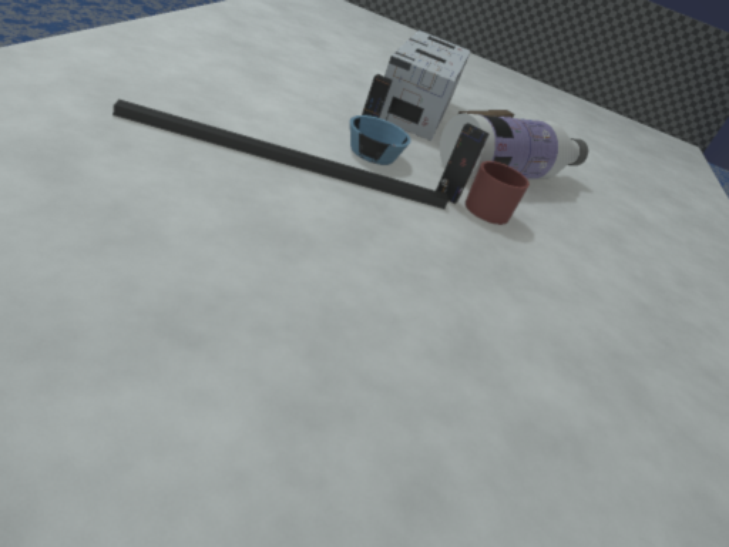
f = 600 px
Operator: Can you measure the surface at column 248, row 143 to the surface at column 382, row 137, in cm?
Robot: 15.2cm
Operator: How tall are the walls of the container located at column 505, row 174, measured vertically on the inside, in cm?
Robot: 3.2cm
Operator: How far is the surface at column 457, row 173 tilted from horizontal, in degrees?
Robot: 90 deg
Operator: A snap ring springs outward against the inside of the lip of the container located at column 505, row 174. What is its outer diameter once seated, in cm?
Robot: 4.2cm
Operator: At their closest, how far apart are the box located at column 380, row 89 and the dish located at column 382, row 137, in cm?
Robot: 3.3cm
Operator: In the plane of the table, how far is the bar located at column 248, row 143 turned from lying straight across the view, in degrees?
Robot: 0 deg
